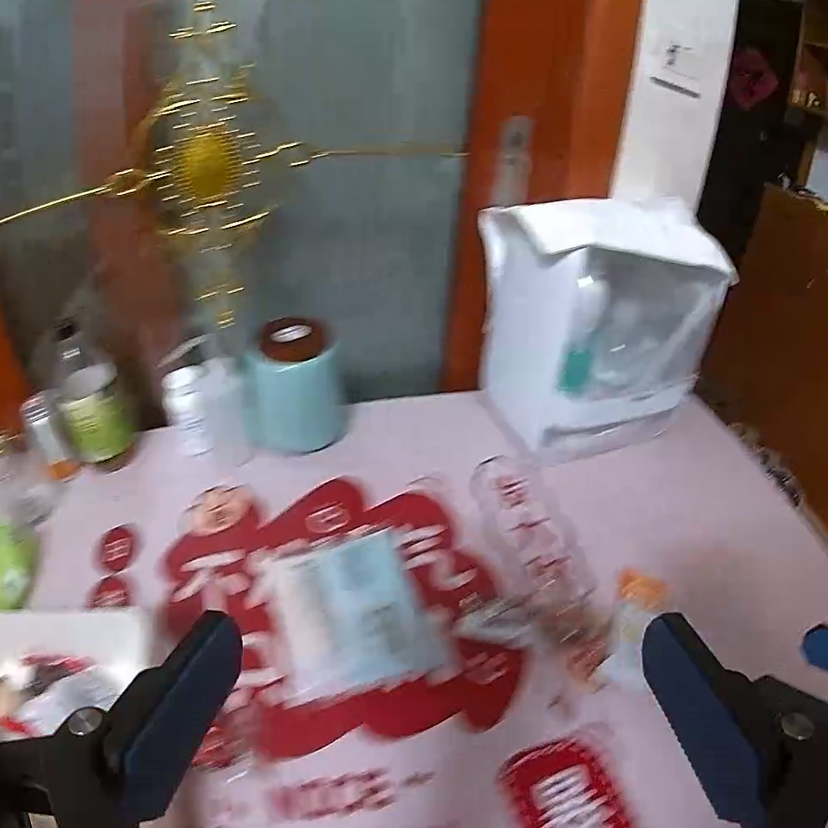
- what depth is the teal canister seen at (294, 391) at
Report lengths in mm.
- The depth is 519mm.
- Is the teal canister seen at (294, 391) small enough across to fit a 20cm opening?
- Yes
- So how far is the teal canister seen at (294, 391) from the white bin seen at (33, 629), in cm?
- My estimate is 35.9cm.
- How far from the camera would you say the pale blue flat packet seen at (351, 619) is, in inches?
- Approximately 16.0in.
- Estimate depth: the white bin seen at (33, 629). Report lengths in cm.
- That's 30.9cm.
